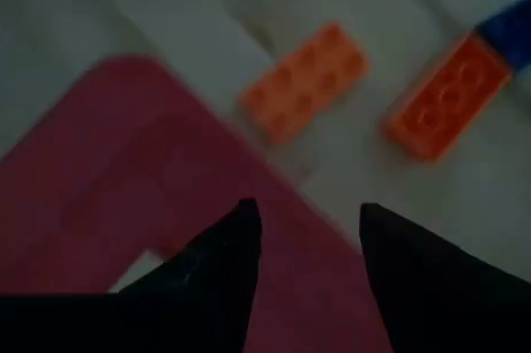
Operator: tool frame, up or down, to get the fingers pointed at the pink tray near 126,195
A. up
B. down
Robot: B. down
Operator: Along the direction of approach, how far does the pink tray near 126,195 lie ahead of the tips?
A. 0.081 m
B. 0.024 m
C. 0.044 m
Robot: A. 0.081 m
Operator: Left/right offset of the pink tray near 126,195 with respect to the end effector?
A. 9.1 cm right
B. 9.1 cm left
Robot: B. 9.1 cm left
